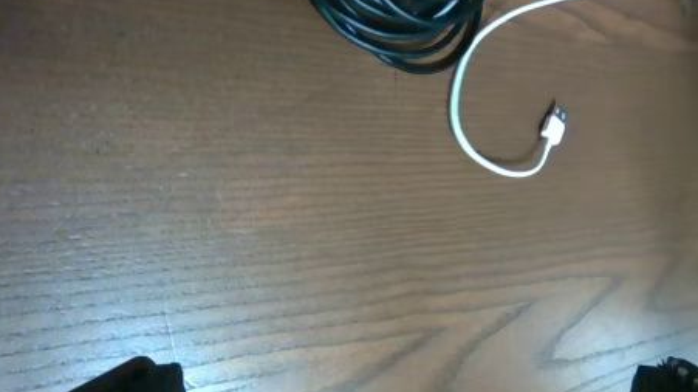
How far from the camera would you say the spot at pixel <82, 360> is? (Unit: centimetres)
20.7

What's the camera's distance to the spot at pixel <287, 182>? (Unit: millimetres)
242

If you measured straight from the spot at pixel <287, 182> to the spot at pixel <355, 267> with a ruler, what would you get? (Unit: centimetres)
5.8

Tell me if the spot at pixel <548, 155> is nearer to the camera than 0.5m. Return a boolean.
true

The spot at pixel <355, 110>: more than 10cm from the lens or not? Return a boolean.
true

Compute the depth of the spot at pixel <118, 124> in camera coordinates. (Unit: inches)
8.2

